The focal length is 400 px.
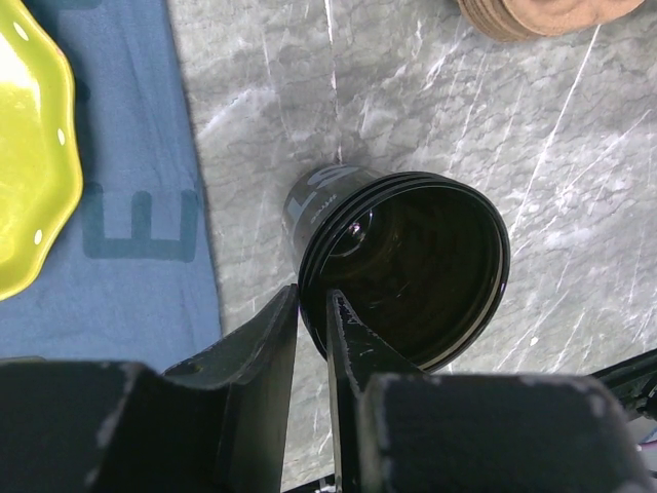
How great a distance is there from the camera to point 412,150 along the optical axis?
0.832ft

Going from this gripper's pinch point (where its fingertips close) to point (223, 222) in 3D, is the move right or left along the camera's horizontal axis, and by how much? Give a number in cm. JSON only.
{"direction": "left", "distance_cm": 5.4}

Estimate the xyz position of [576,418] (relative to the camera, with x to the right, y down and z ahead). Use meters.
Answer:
(0.020, 0.013, 0.031)

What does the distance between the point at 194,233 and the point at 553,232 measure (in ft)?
0.902

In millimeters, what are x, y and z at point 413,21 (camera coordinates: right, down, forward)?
(48, -128, 223)

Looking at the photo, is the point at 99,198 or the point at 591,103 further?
the point at 591,103

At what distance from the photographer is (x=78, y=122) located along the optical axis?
18.6 centimetres

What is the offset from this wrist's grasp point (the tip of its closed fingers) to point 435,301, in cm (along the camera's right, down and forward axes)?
(5.8, 0.8, 4.5)

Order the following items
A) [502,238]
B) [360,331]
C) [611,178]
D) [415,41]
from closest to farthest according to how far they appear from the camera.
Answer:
[360,331] → [502,238] → [415,41] → [611,178]

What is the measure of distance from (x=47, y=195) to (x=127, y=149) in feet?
0.137

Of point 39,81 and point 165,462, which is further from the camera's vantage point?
point 39,81

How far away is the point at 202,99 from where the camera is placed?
0.669 feet

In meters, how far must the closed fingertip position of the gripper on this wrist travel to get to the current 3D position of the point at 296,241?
0.050

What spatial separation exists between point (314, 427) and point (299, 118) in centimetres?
23.3

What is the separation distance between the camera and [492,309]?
17.7 centimetres

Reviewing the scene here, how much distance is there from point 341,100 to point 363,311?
11.9 centimetres

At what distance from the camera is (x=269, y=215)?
0.239 meters

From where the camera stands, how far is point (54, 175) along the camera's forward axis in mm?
182

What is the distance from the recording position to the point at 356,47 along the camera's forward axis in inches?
8.63

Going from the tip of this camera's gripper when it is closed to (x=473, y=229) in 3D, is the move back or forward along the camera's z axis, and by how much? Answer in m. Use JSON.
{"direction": "forward", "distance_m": 0.026}

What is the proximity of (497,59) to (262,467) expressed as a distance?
0.865 feet

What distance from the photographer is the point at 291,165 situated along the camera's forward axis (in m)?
0.232

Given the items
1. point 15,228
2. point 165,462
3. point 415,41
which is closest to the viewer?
point 165,462

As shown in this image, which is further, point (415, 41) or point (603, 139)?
point (603, 139)

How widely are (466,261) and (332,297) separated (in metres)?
0.083

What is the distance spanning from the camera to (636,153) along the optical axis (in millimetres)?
319

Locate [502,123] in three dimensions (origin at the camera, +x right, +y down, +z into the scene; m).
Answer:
(0.118, -0.084, 0.268)
